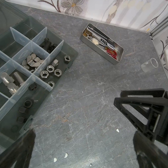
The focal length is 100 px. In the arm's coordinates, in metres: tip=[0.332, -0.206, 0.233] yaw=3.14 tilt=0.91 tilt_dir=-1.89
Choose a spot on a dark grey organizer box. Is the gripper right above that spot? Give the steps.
Dark grey organizer box: pixel (72, 56)
Spot straight below the gripper: (53, 126)
Error right in the picture ~ 0.041 m
Error up in the picture ~ 0.219 m
Picture right, in the arm's axes = (cos(yaw), sin(yaw)) = (cos(3.14), sin(3.14)) = (-1.000, 0.002)
Picture up, in the arm's axes = (-sin(yaw), cos(yaw)) = (-0.002, -1.000)
Move = error right * picture right + error up * picture up = 0.041 * (-1.000, 0.002) + 0.219 * (-0.002, -1.000) = (-0.041, -0.219) m
Target = tip + move = (0.332, -0.206) + (-0.041, -0.219) = (0.291, -0.425) m
Length of the move = sqrt((-0.041)**2 + (-0.219)**2) = 0.223 m
Lined up (within 0.02 m)? 0.223 >= 0.02, so no
